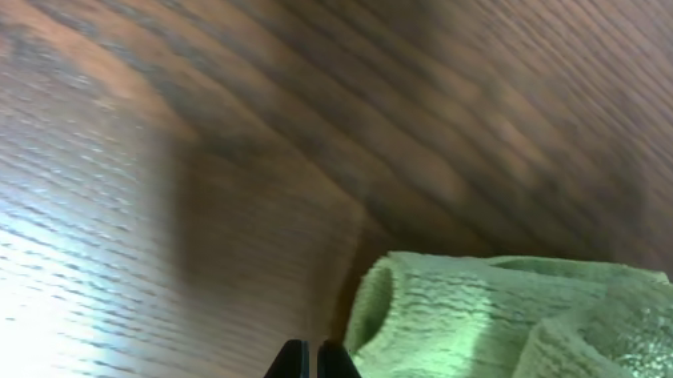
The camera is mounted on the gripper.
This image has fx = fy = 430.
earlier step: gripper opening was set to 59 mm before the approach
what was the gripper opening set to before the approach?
it was set to 59 mm.
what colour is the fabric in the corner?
it's a pale green.
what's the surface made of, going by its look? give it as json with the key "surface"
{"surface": "wood"}
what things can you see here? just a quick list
a cloth, a wooden surface, black gripper tips
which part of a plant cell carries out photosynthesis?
the chloroplast
Given the point at <305, 171> and the point at <17, 101>, return the one farther from the camera.
the point at <305, 171>
